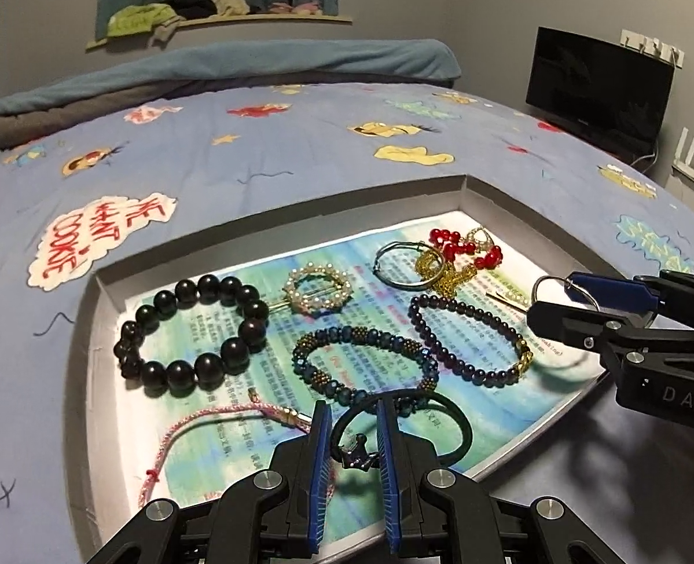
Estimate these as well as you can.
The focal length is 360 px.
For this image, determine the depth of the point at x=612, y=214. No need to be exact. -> 35 cm.
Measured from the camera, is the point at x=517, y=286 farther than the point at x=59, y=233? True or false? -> False.
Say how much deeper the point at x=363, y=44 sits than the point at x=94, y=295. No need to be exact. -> 86 cm.
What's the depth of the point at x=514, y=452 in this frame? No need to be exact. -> 10 cm.
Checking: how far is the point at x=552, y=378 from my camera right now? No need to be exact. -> 16 cm.
